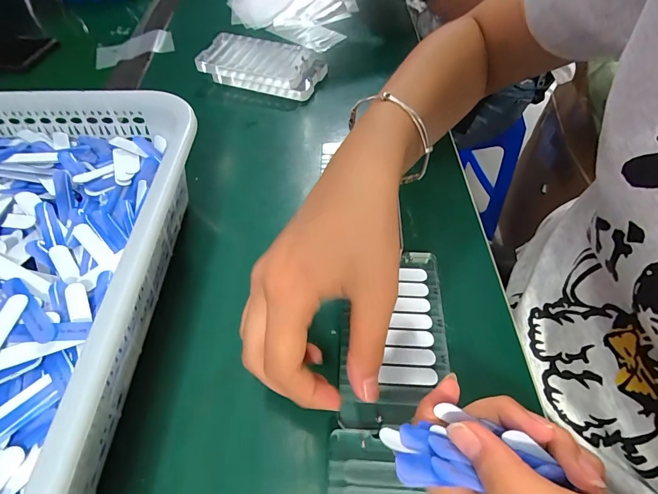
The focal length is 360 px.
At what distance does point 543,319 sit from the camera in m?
0.269

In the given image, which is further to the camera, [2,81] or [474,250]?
[2,81]

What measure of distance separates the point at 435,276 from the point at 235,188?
0.652ft

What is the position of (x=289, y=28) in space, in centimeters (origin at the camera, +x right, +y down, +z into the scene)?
(-5.4, -29.8, 49.5)

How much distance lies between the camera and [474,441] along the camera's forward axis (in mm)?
145

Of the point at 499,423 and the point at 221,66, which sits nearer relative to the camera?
the point at 499,423

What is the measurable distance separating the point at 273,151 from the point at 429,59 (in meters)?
0.169

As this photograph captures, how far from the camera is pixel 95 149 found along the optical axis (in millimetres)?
287

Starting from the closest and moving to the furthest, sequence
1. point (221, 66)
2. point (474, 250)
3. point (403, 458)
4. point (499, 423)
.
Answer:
point (403, 458) → point (499, 423) → point (474, 250) → point (221, 66)

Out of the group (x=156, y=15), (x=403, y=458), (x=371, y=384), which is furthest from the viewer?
(x=156, y=15)

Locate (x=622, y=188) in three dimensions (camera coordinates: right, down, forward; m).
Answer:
(0.149, -0.030, 0.184)

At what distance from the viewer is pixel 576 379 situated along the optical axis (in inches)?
9.42

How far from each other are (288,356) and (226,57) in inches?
14.90

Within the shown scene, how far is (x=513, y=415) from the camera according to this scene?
0.533 ft

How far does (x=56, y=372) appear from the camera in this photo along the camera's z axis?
0.633ft

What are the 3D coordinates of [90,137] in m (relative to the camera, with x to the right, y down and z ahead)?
(-0.196, -0.089, 0.298)

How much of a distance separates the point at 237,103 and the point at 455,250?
0.293 metres

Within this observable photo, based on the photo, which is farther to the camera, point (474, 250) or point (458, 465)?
point (474, 250)

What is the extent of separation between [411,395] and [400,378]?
11 mm

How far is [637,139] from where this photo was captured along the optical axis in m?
0.175

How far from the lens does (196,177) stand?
341 millimetres

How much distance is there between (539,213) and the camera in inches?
33.71

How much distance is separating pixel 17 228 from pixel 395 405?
0.257 metres
